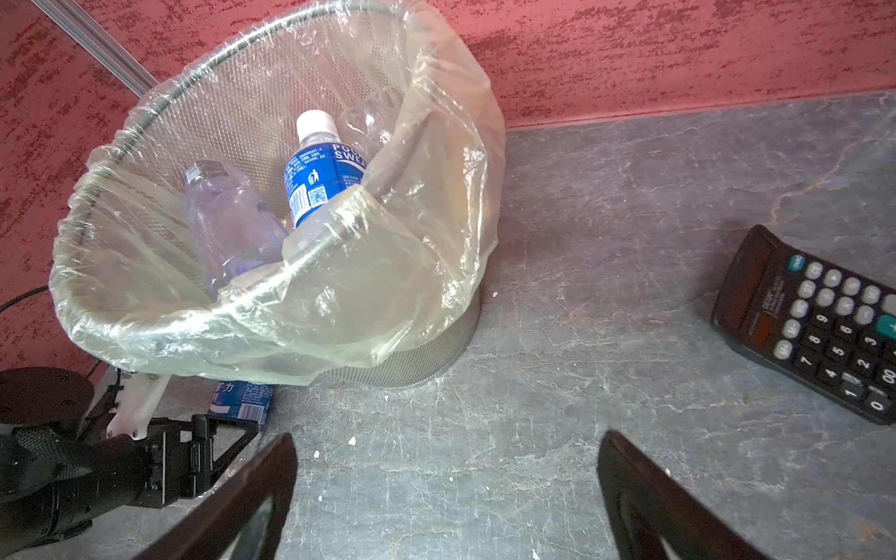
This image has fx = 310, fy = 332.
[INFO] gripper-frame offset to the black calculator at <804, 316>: 13 inches right, 3 inches down, 7 inches forward
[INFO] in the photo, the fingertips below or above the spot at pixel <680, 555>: above
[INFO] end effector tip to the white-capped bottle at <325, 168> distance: 7 inches
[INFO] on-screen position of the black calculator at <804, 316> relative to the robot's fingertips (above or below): above
